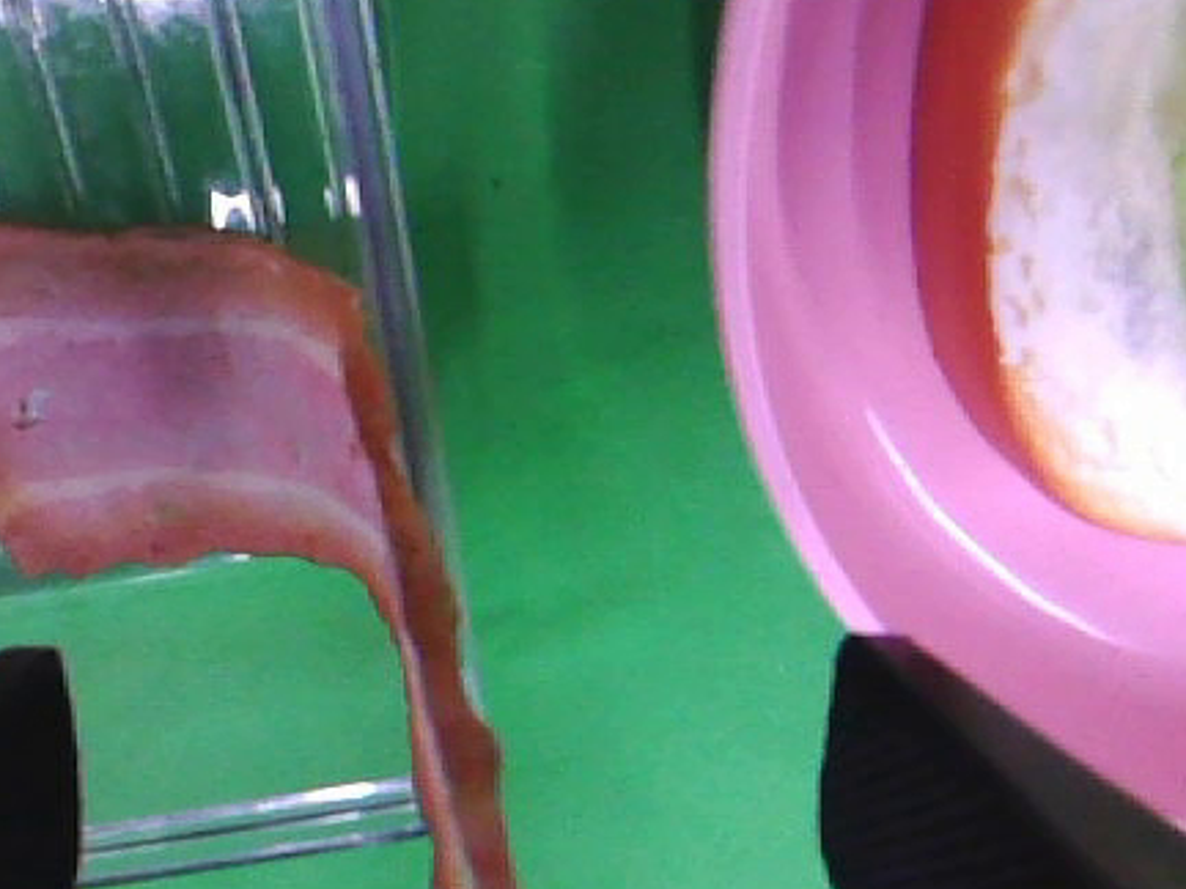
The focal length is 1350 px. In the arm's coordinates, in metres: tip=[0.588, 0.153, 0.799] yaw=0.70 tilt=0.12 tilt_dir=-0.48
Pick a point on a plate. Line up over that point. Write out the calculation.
Plate: at (1173, 662)
Where the gripper would land: (414, 389)
Error right in the picture ≈ 0.105 m
Error up in the picture ≈ -0.035 m
Picture right, in the arm's axes = (cos(yaw), sin(yaw)) = (cos(0.70), sin(0.70)) = (0.765, 0.644)
Picture up, in the arm's axes = (-sin(yaw), cos(yaw)) = (-0.644, 0.765)
Move = error right · picture right + error up · picture up = 0.105 · (0.765, 0.644) + (-0.035) · (-0.644, 0.765) = (0.103, 0.041) m
Goal = tip + move = (0.588, 0.153) + (0.103, 0.041) = (0.691, 0.194) m
Distance to move = √(0.103² + 0.041²) = 0.111 m
Lined up already (within 0.02 m)? 0.111 ≥ 0.02, so no
